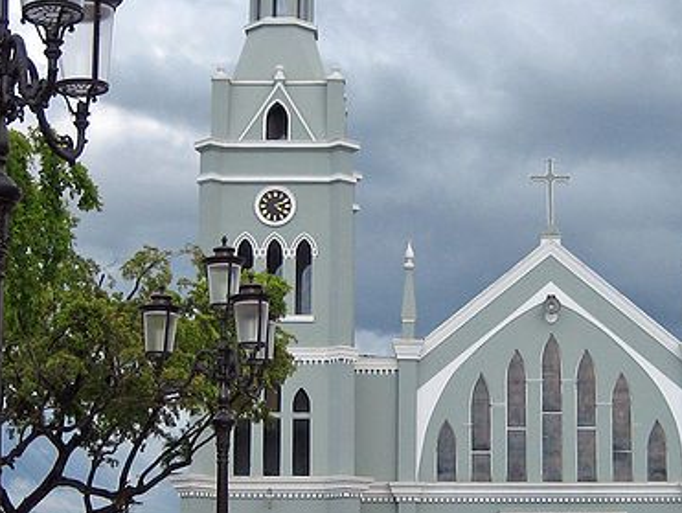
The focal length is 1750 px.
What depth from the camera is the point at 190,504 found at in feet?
145

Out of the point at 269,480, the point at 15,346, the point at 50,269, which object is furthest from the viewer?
the point at 269,480

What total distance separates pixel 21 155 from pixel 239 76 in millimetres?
27440

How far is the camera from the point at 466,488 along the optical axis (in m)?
44.2

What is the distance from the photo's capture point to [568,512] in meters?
43.9

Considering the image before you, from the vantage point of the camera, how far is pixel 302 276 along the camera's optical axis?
45607mm

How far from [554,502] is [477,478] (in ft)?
6.95

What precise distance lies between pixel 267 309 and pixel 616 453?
86.7 ft

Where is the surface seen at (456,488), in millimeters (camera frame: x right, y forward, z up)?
(2942, 44230, -5900)

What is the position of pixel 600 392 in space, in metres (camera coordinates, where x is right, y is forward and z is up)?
(6.71, 44.87, -3.52)

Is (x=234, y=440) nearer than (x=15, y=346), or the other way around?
(x=15, y=346)

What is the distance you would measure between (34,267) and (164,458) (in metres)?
16.1

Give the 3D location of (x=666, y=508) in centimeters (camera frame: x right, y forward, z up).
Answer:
(833, 4412, -645)

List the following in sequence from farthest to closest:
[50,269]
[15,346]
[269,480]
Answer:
[269,480]
[15,346]
[50,269]

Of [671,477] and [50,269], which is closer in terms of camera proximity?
[50,269]

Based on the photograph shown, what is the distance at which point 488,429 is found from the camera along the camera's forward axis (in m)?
44.9

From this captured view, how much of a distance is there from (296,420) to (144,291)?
477 inches

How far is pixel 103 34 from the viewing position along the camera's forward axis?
11.0m

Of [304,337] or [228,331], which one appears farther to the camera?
[304,337]

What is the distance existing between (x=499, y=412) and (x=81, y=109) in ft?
114

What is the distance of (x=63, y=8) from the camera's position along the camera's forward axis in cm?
992

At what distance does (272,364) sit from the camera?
35.2m

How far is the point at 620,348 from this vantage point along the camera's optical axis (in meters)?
45.2
